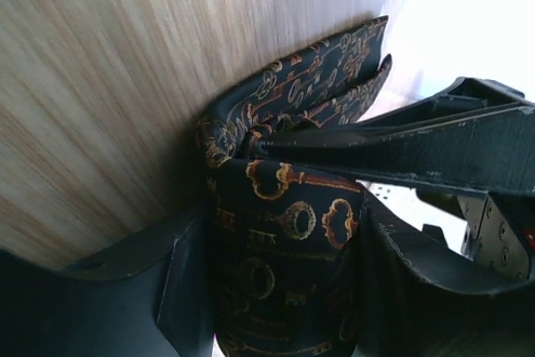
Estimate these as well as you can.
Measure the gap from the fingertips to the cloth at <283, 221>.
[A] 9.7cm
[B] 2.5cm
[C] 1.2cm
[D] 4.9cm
[D] 4.9cm
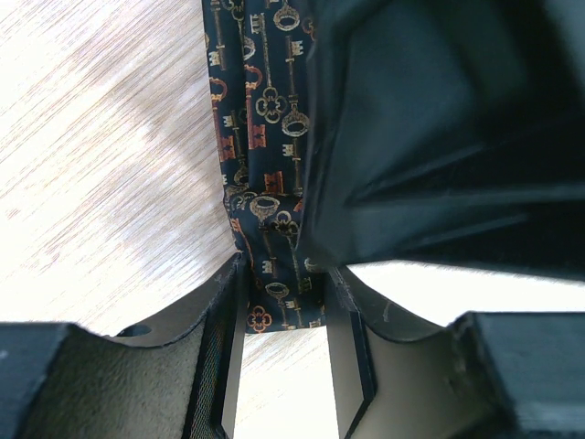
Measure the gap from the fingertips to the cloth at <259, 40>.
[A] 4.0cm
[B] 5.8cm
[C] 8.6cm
[C] 8.6cm
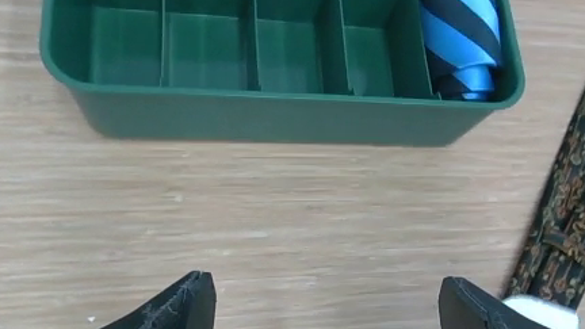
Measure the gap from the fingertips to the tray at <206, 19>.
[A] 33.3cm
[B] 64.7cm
[A] 33.3cm
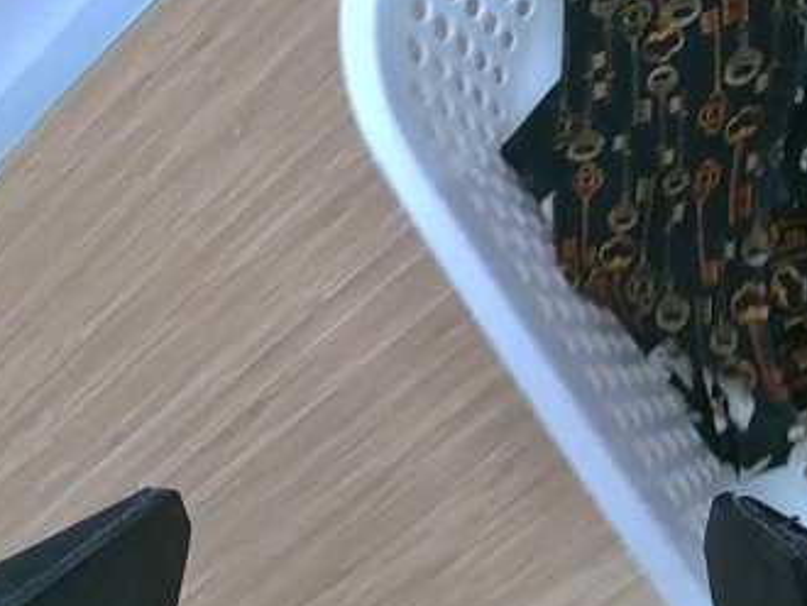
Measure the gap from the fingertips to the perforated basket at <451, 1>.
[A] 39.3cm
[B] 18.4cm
[B] 18.4cm
